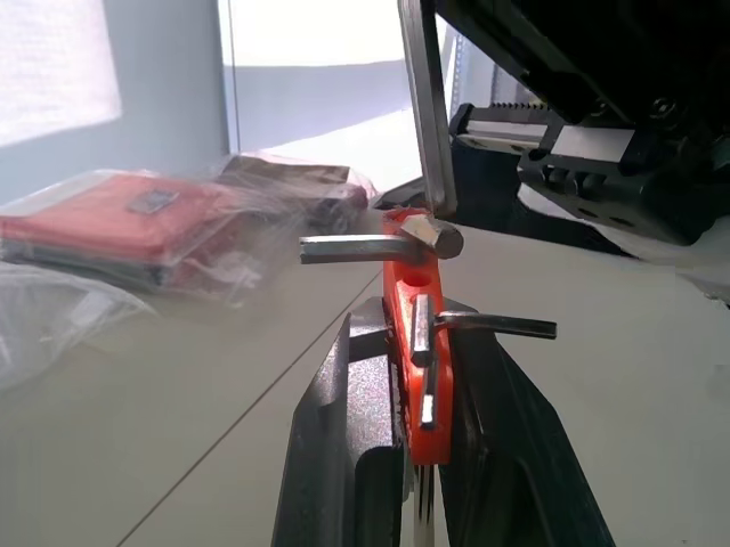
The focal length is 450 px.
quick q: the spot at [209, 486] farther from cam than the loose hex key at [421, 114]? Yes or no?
Yes
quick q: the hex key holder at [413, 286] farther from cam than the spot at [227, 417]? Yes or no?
No
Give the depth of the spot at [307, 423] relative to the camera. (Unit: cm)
6.5 cm
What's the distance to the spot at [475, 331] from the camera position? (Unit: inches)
3.0 in
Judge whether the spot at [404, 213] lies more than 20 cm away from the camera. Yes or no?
No
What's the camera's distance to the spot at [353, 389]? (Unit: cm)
6.8 cm
